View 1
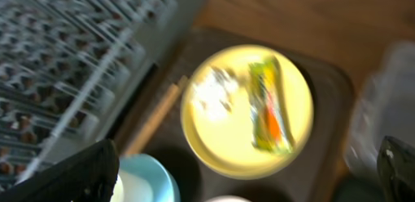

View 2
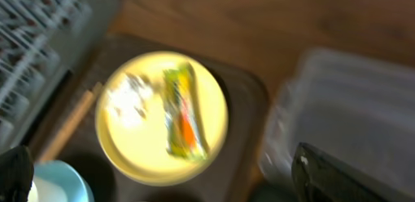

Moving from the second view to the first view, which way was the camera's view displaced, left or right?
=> left
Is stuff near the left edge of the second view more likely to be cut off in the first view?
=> no
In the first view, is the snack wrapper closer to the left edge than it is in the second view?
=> no
